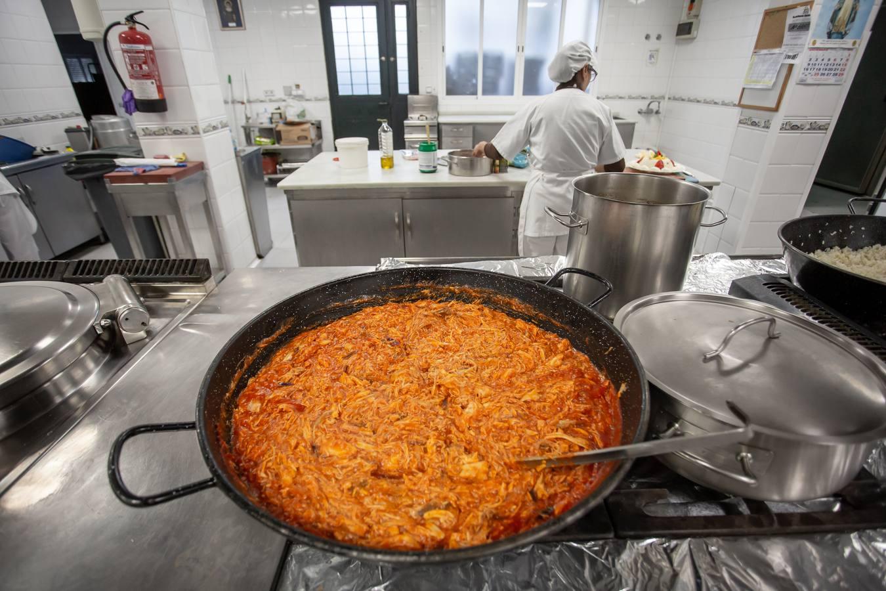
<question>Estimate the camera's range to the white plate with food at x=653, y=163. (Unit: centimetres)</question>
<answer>Around 271.6cm.</answer>
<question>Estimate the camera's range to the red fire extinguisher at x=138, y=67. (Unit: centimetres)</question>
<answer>Around 235.7cm.</answer>
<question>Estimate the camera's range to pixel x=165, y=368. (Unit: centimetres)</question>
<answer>Around 125.4cm.</answer>
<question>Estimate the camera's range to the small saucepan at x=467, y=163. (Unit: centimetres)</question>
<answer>Around 267.8cm.</answer>
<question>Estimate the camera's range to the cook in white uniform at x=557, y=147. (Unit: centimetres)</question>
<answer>Around 227.6cm.</answer>
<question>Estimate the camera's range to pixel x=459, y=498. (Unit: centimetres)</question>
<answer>Around 96.1cm.</answer>
